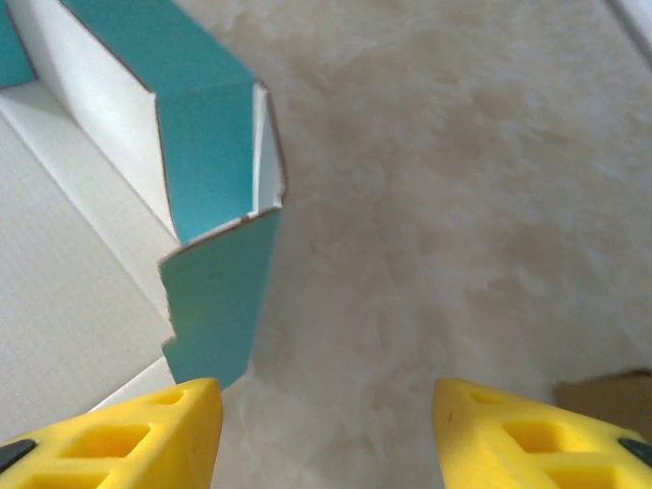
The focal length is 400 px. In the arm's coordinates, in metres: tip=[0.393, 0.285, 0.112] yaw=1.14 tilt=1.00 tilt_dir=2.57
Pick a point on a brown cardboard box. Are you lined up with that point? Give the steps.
Brown cardboard box: at (616, 399)
Where the gripper would land if it went straight down: (280, 440)
Gap right in the image ≈ 0.146 m
Gap up in the image ≈ 0.013 m
Image right, in the arm's axes = (cos(yaw), sin(yaw)) = (cos(1.14), sin(1.14)) = (0.418, 0.909)
Image up, in the arm's axes = (-sin(yaw), cos(yaw)) = (-0.909, 0.418)
Move = gap right * image right + gap up * image up = 0.146 * (0.418, 0.909) + 0.013 * (-0.909, 0.418) = (0.049, 0.138) m
New position = tip + move = (0.393, 0.285) + (0.049, 0.138) = (0.442, 0.423) m
Length of the move = sqrt(0.049^2 + 0.138^2) = 0.146 m
Lined up (within 0.02 m)? 0.146 >= 0.02, so no
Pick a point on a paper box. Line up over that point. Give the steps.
Paper box: at (94, 196)
Where the gripper would land if it went straight down: (280, 440)
Gap right in the image ≈ -0.107 m
Gap up in the image ≈ 0.117 m
Image right, in the arm's axes = (cos(yaw), sin(yaw)) = (cos(1.14), sin(1.14)) = (0.418, 0.909)
Image up, in the arm's axes = (-sin(yaw), cos(yaw)) = (-0.909, 0.418)
Move = gap right * image right + gap up * image up = -0.107 * (0.418, 0.909) + 0.117 * (-0.909, 0.418) = (-0.151, -0.048) m
New position = tip + move = (0.393, 0.285) + (-0.151, -0.048) = (0.242, 0.237) m
Length of the move = sqrt((-0.151)^2 + (-0.048)^2) = 0.158 m
Lined up before the move (within 0.02 m)? 0.158 >= 0.02, so no
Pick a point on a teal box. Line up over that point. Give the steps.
Teal box: at (141, 50)
Where the gripper would land if it went straight down: (280, 440)
Gap right in the image ≈ -0.049 m
Gap up in the image ≈ 0.064 m
Image right, in the arm's axes = (cos(yaw), sin(yaw)) = (cos(1.14), sin(1.14)) = (0.418, 0.909)
Image up, in the arm's axes = (-sin(yaw), cos(yaw)) = (-0.909, 0.418)
Move = gap right * image right + gap up * image up = -0.049 * (0.418, 0.909) + 0.064 * (-0.909, 0.418) = (-0.079, -0.018) m
New position = tip + move = (0.393, 0.285) + (-0.079, -0.018) = (0.314, 0.267) m
Length of the move = sqrt((-0.079)^2 + (-0.018)^2) = 0.081 m
Lined up before the move (within 0.02 m)? 0.081 >= 0.02, so no
